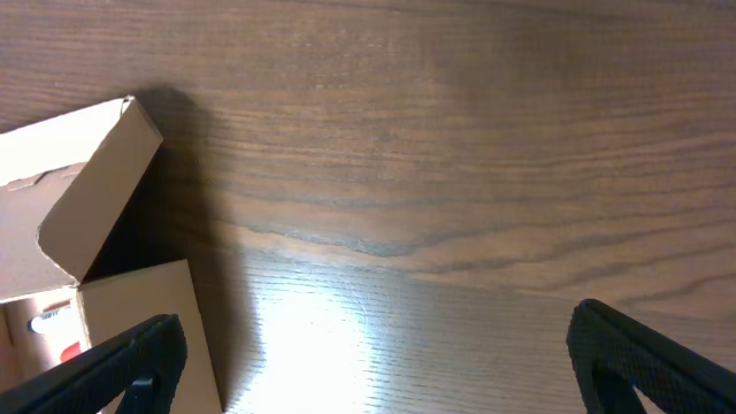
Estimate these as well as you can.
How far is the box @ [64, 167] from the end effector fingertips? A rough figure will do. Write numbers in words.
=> thirty-four centimetres
